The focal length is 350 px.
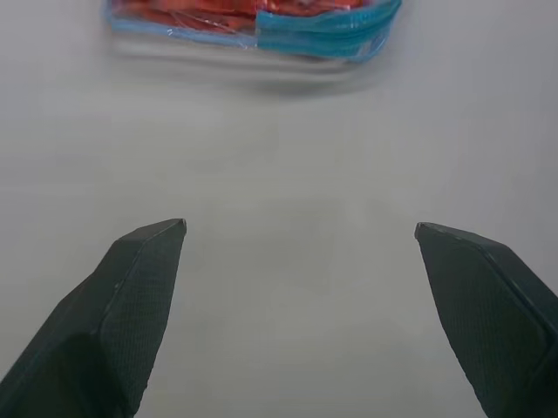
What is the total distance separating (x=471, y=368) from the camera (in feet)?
0.24

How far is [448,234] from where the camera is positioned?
8.5 cm

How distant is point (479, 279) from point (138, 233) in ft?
0.25

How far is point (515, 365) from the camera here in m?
0.06

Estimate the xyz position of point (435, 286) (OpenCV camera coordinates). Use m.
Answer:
(0.041, 0.020, 0.090)

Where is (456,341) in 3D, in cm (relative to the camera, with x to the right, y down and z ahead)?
(4.1, 3.1, 7.9)

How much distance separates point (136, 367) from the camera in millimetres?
67

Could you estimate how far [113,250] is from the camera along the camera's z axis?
0.232ft

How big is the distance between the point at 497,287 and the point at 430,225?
0.03 meters

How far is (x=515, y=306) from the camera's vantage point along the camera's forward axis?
0.06 metres

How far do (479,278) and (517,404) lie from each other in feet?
0.08

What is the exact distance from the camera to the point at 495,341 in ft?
0.22

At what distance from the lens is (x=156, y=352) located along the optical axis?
7.7 centimetres

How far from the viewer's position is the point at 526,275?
0.07m

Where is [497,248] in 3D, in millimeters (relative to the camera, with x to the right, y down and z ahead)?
(46, 8, 72)

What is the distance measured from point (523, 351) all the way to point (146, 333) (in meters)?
0.07
